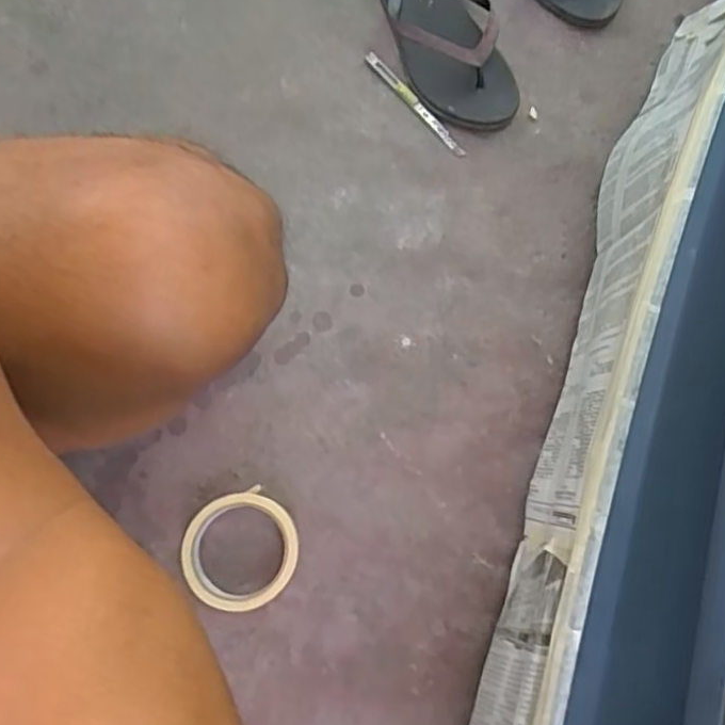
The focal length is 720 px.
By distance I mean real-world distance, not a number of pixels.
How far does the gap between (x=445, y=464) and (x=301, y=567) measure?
15.7 cm

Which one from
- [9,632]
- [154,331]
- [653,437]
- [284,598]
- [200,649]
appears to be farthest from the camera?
[284,598]

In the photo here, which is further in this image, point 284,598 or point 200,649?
point 284,598

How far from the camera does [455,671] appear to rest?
0.63m

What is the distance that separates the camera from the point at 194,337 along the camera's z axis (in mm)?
322

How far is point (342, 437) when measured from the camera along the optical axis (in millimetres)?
678

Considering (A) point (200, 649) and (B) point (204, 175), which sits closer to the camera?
(A) point (200, 649)

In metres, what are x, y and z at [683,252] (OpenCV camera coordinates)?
(0.229, -0.079, 0.494)

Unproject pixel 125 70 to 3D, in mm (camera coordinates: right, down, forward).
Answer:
(-252, -312, 769)

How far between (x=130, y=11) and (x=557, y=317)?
1.850 feet

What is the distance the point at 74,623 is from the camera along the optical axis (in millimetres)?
236

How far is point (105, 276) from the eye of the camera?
1.014 feet

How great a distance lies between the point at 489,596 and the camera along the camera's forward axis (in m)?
0.65

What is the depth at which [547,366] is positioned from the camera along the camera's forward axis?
2.245 feet

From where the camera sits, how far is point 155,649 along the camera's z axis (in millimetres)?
244

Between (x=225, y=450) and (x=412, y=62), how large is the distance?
1.431 feet

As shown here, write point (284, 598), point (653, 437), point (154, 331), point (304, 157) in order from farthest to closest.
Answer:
1. point (304, 157)
2. point (284, 598)
3. point (653, 437)
4. point (154, 331)

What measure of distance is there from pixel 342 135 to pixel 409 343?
0.756ft

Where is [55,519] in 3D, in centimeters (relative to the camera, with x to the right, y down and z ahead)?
(-10.2, 5.2, 25.3)

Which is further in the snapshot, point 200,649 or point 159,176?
point 159,176

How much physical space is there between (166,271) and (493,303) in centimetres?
44.7

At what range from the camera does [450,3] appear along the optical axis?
755 millimetres

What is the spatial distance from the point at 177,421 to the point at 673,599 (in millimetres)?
451
